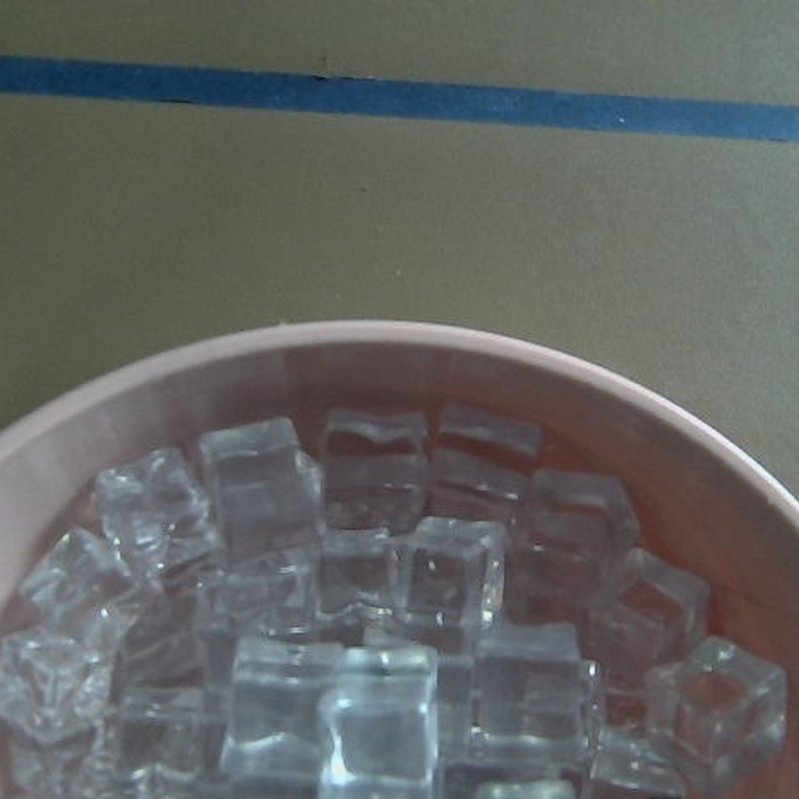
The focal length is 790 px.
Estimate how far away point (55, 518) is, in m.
0.164
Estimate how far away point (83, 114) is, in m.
0.218
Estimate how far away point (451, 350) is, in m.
0.129
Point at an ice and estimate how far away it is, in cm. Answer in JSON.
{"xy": [715, 720], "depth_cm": 17.3}
